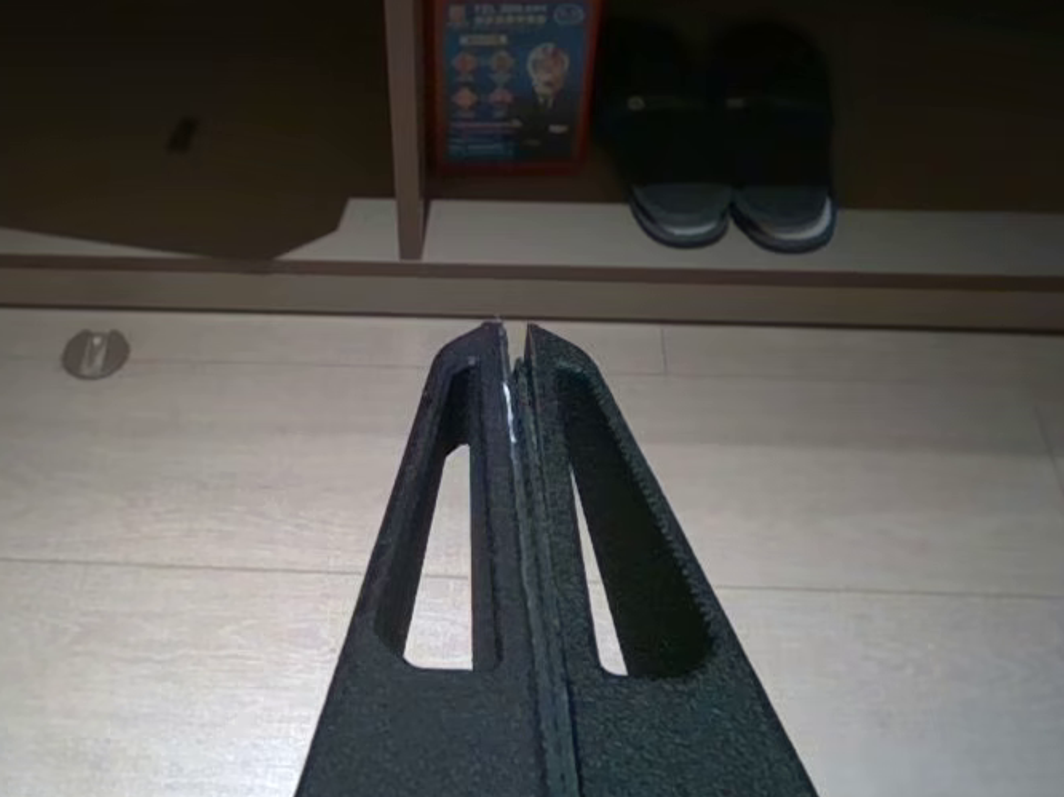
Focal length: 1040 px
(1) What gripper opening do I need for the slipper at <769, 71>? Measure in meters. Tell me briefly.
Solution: Somewhere near 0.097 m.
